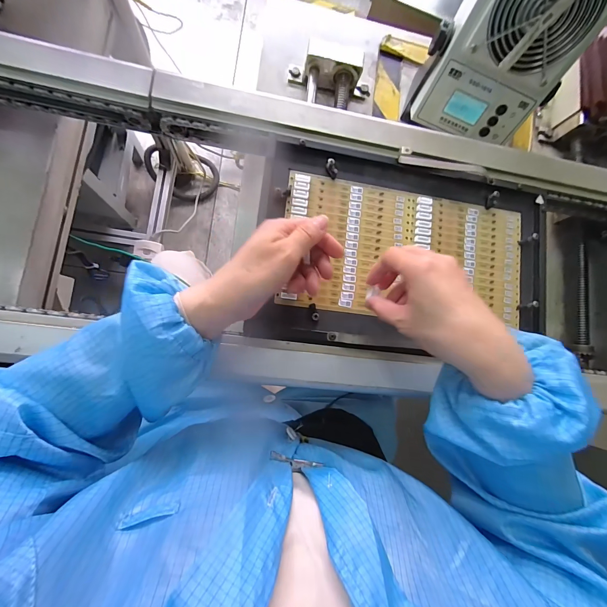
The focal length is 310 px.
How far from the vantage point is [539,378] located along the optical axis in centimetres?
22.5

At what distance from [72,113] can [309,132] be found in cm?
28.9

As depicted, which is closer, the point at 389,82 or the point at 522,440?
the point at 522,440

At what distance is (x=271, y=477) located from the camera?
10.25 inches

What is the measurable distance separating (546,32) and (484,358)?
1.373 ft

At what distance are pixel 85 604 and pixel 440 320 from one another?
0.890 ft

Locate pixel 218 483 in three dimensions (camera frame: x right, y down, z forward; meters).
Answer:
(-0.065, 0.137, 0.233)

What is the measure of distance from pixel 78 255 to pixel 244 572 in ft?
2.031

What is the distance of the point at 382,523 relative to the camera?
0.801 feet

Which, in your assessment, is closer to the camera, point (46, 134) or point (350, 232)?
point (350, 232)

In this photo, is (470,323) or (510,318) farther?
(510,318)

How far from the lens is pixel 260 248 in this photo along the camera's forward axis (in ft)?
0.815

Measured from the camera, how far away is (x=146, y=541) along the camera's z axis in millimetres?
191

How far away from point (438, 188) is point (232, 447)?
0.393m

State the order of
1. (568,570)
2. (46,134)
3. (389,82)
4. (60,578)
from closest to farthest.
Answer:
(60,578) → (568,570) → (46,134) → (389,82)

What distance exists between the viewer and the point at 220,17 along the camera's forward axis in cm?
118.5

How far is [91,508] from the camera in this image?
0.192 meters

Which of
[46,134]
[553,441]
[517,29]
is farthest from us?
[46,134]

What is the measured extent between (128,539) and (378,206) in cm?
38.4

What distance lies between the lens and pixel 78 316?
0.320 meters

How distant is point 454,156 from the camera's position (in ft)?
1.277

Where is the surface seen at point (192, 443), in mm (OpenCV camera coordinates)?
(-107, 135, 295)

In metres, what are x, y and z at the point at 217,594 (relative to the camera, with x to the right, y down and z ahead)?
(-0.048, 0.160, 0.169)
